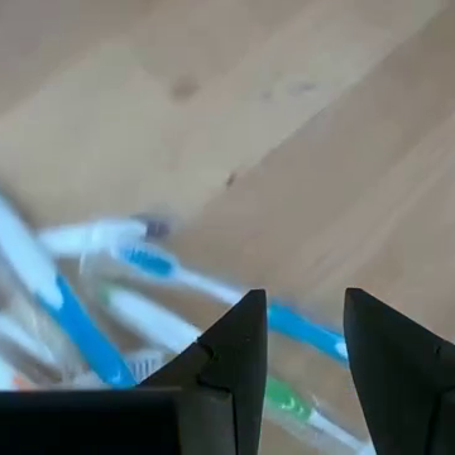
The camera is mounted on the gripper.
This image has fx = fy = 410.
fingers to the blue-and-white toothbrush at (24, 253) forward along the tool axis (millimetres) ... 64
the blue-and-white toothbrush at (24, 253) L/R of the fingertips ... left
